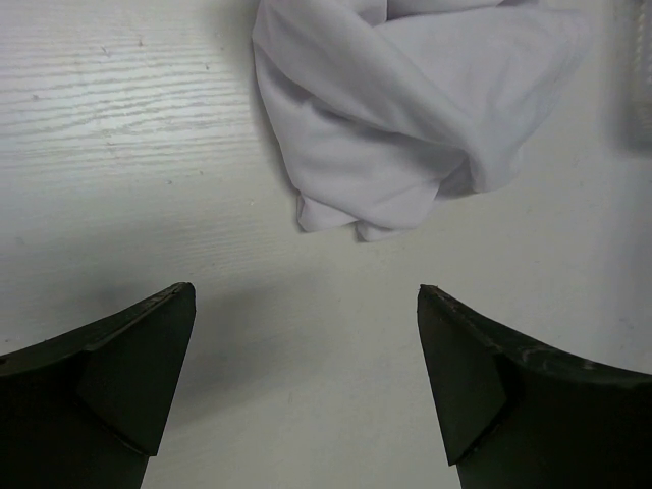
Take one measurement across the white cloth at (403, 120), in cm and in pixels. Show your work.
Real size ~ 15.8 cm
Opposite edges: (271, 120), (542, 120)
Size in the image = 542 - 271 = 271 px
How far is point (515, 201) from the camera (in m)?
0.353
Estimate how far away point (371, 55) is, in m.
0.178
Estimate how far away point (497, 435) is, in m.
0.082
